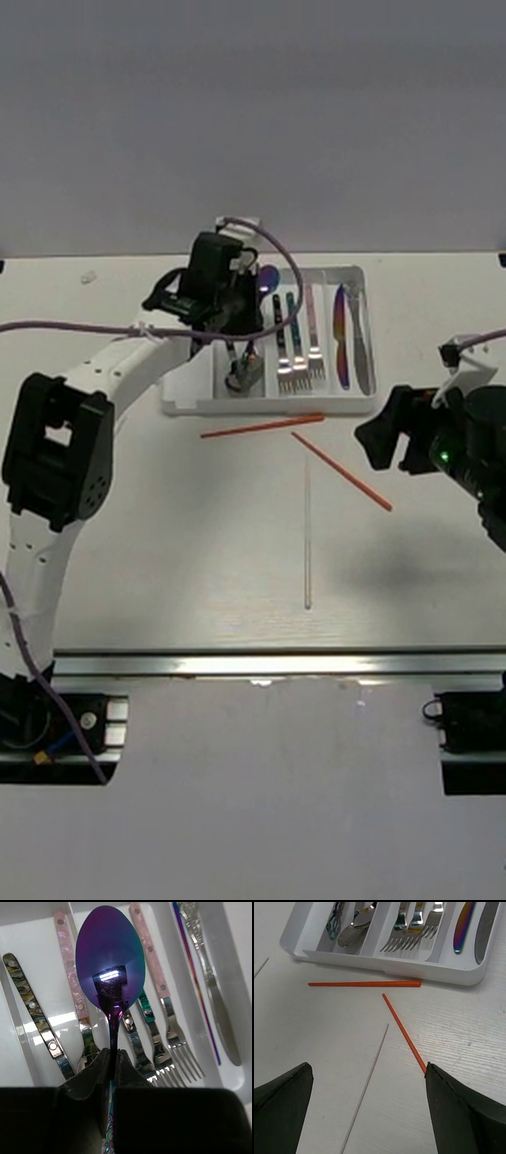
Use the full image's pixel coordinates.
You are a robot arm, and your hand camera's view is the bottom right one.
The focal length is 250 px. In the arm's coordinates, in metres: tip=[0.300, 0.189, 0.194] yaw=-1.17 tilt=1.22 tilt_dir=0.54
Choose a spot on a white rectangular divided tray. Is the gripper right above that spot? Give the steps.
White rectangular divided tray: at (385, 966)
Where the gripper would land: (425, 1096)
Error right in the image ≈ -0.040 m
Error up in the image ≈ 0.174 m
Image right, in the arm's axes = (cos(yaw), sin(yaw)) = (cos(-1.17), sin(-1.17)) = (0.390, -0.921)
Image up, in the arm's axes = (-sin(yaw), cos(yaw)) = (0.921, 0.390)
Move = error right · image right + error up · image up = -0.040 · (0.390, -0.921) + 0.174 · (0.921, 0.390) = (0.145, 0.105) m
New position = tip + move = (0.300, 0.189) + (0.145, 0.105) = (0.445, 0.294) m
Distance to move = √(0.145² + 0.105²) = 0.179 m
Lined up (within 0.02 m)? 0.179 ≥ 0.02, so no
